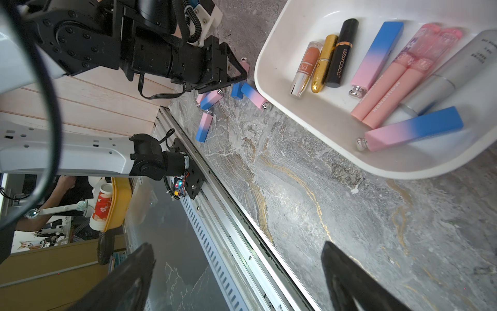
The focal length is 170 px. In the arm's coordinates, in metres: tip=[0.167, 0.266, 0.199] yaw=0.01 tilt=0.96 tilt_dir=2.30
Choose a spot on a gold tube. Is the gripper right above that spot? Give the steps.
Gold tube: at (330, 43)
Spot straight below the gripper: (339, 218)
Error right in the image ≈ 0.014 m (as if seen from straight overhead; perspective puts the point's pixel left of the landing spot)
Error up in the image ≈ 0.223 m
Image right, in the arm's axes = (cos(yaw), sin(yaw)) = (cos(0.01), sin(0.01)) = (1.000, 0.010)
Image up, in the arm's axes = (-sin(yaw), cos(yaw)) = (-0.010, 1.000)
Move = error right * image right + error up * image up = 0.014 * (1.000, 0.010) + 0.223 * (-0.010, 1.000) = (0.012, 0.223) m
Goal = tip + move = (0.167, 0.266) + (0.012, 0.223) = (0.179, 0.489) m
Distance to move = sqrt(0.012^2 + 0.223^2) = 0.223 m
Lined up (within 0.02 m)? 0.223 >= 0.02, so no
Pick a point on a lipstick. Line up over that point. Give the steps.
Lipstick: at (351, 24)
Spot straight below the gripper: (339, 218)
Error right in the image ≈ 0.041 m
Error up in the image ≈ 0.235 m
Image right, in the arm's axes = (cos(yaw), sin(yaw)) = (cos(0.01), sin(0.01)) = (1.000, 0.010)
Image up, in the arm's axes = (-sin(yaw), cos(yaw)) = (-0.010, 1.000)
Move = error right * image right + error up * image up = 0.041 * (1.000, 0.010) + 0.235 * (-0.010, 1.000) = (0.039, 0.235) m
Goal = tip + move = (0.167, 0.266) + (0.039, 0.235) = (0.206, 0.501) m
Distance to move = sqrt(0.039^2 + 0.235^2) = 0.238 m
Lined up to begin with (within 0.02 m)? 0.238 >= 0.02, so no
